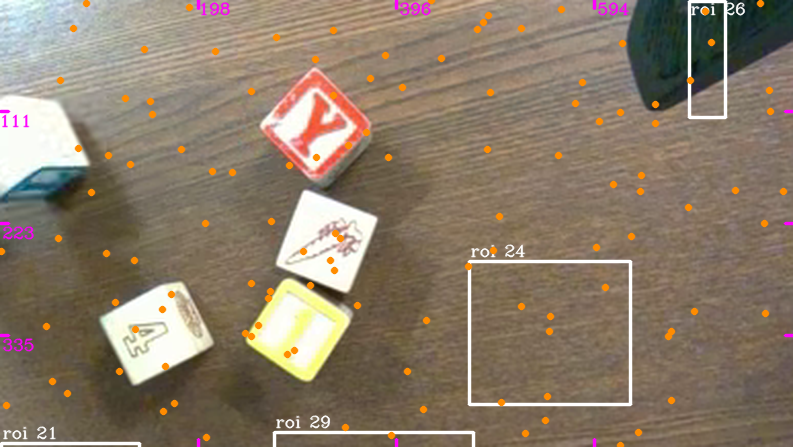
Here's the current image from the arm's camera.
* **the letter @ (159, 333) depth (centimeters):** 26.0
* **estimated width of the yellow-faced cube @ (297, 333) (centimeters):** 3.0
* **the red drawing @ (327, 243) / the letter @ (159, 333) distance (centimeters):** 7.4
